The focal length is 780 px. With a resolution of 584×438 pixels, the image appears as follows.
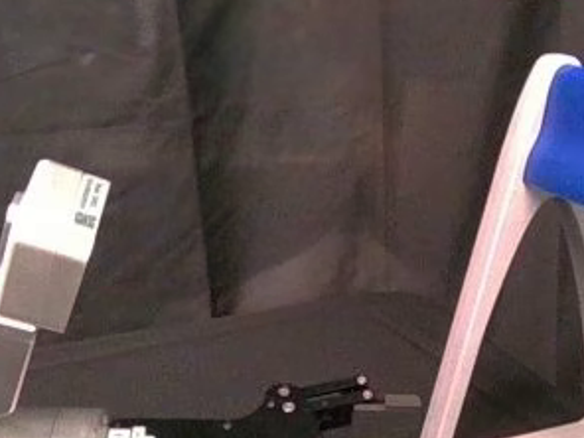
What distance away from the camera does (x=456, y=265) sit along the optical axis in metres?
0.859

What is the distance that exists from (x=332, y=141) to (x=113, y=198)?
218 millimetres

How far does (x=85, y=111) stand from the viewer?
0.709 meters

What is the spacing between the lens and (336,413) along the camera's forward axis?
14.89 inches

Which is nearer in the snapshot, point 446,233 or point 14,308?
point 14,308

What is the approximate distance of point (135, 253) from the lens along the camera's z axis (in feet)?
2.499

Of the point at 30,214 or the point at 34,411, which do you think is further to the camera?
the point at 34,411

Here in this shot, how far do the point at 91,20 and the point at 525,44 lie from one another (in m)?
0.410

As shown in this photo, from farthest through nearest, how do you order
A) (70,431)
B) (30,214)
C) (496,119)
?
(496,119) → (70,431) → (30,214)

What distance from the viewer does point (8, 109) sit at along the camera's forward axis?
69.1 cm

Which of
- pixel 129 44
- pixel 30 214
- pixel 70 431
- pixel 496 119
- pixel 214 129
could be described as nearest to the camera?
pixel 30 214

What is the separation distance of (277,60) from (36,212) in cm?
52.7

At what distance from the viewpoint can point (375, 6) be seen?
0.757m

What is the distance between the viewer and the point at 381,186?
0.825 meters

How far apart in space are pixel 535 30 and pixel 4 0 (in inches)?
19.00

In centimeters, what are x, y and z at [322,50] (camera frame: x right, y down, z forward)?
(3.1, -15.8, 76.1)

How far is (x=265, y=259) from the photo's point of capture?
2.677ft

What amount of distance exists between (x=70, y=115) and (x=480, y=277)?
15.95 inches

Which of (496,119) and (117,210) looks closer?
(117,210)

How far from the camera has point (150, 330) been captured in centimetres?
77.6

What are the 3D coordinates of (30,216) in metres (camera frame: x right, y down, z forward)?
(-0.079, 0.000, 0.250)

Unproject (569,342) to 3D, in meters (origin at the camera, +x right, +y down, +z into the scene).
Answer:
(0.318, 0.140, 0.856)

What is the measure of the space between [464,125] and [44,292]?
0.621 m
